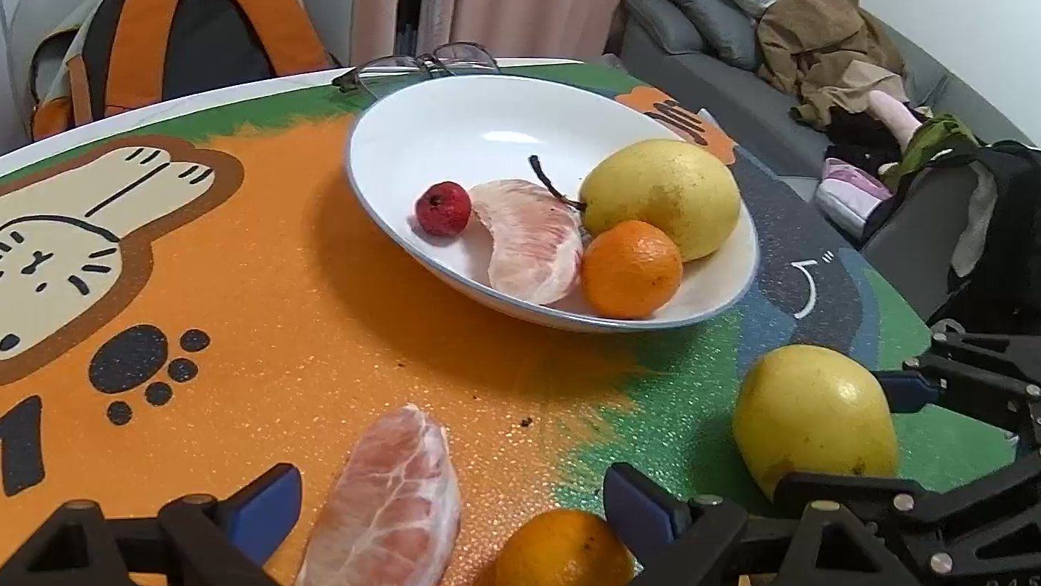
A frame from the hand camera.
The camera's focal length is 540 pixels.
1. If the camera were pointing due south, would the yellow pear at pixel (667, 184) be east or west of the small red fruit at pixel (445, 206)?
west
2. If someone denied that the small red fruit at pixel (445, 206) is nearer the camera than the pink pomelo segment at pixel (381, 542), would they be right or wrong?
right
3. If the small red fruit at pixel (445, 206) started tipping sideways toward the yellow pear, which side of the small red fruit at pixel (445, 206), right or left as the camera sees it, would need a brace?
right
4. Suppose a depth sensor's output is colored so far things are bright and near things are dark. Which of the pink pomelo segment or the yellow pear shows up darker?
the pink pomelo segment
